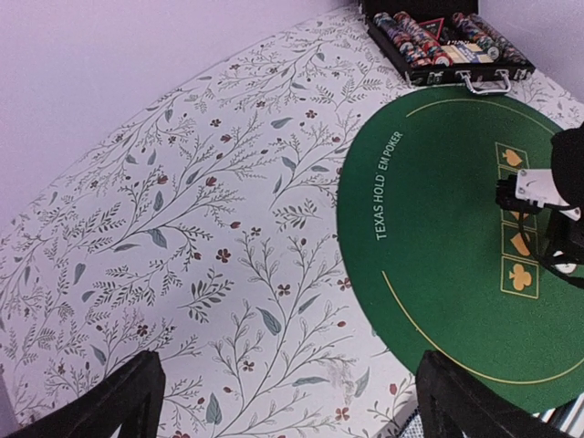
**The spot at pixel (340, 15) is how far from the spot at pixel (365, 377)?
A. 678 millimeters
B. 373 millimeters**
A

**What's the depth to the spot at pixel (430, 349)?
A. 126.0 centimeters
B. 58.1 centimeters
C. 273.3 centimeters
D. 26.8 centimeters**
D

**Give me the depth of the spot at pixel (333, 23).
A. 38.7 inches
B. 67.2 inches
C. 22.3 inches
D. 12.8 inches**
C

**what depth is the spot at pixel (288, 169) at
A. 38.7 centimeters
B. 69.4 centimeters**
A

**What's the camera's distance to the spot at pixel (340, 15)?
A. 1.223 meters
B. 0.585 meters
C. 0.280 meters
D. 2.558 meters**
B

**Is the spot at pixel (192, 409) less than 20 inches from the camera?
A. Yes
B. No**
A

